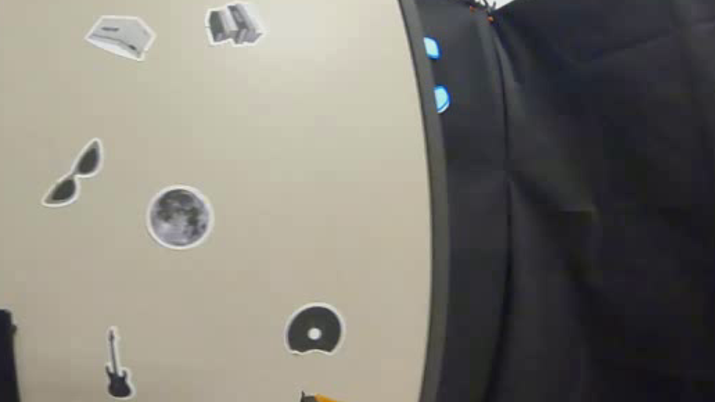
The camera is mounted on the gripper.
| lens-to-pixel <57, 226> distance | 9.8 in |
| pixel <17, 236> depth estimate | 9.4 in |
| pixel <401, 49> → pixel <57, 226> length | 12.1 in |
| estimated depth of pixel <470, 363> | 41.8 in |
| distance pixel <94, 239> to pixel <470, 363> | 40.4 in |
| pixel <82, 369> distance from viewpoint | 9.7 in |
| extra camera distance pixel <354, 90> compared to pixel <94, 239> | 3.1 in |
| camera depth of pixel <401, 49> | 14.2 in |
